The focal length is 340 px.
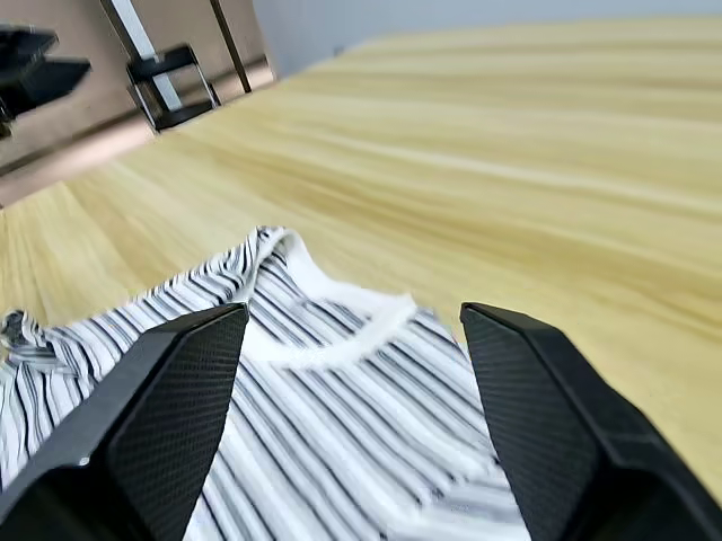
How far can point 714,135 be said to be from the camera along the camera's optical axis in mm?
280

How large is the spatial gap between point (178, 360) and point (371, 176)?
325 mm

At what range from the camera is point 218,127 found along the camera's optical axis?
618mm

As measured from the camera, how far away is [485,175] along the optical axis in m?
0.313

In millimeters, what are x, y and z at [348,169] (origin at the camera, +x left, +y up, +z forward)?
(13, 136, 384)

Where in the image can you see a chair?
(169,73)

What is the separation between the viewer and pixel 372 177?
358 millimetres

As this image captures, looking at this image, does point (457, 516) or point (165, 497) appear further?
point (457, 516)

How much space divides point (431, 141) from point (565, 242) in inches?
8.42

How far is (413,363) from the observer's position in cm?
18.4

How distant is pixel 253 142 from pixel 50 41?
0.320 meters

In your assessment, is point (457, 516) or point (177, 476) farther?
point (457, 516)

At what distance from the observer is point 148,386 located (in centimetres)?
6.1

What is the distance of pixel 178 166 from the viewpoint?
0.518 meters

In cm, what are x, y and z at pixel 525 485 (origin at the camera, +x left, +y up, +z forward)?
(-3.4, -3.9, 6.9)

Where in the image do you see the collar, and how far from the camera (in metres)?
(339, 329), 0.215 metres

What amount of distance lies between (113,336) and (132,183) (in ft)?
1.159

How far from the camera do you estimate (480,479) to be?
0.145 m

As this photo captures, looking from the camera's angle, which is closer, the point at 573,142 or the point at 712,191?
the point at 712,191
